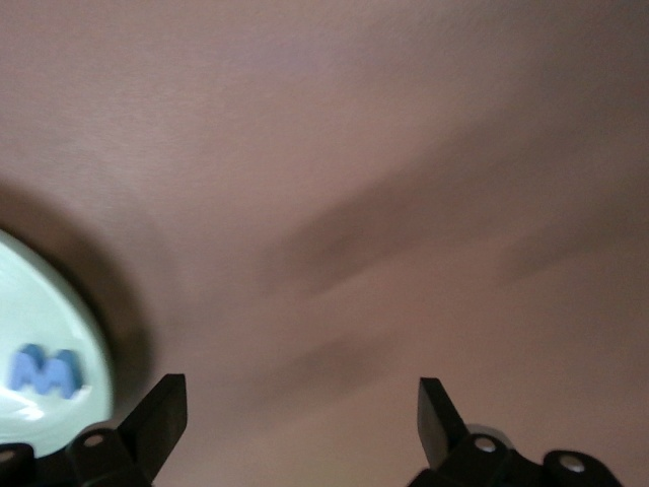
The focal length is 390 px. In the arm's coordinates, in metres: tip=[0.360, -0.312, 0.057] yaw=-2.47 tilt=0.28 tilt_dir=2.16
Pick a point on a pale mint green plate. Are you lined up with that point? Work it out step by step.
Pale mint green plate: pixel (44, 314)
Going straight down, the gripper lands at: (311, 314)
Gap right in the picture ≈ -0.154 m
Gap up in the picture ≈ 0.004 m
Picture right, in the arm's axes = (cos(yaw), sin(yaw)) = (cos(-2.47), sin(-2.47)) = (-0.783, -0.622)
Picture up, in the arm's axes = (-sin(yaw), cos(yaw)) = (0.622, -0.783)
Move = gap right × picture right + gap up × picture up = -0.154 × (-0.783, -0.622) + 0.004 × (0.622, -0.783) = (0.123, 0.093) m
New position = tip + move = (0.360, -0.312) + (0.123, 0.093) = (0.483, -0.219) m
Length of the move = √(0.123² + 0.093²) = 0.154 m
Lined up (within 0.02 m)? 0.154 ≥ 0.02, so no
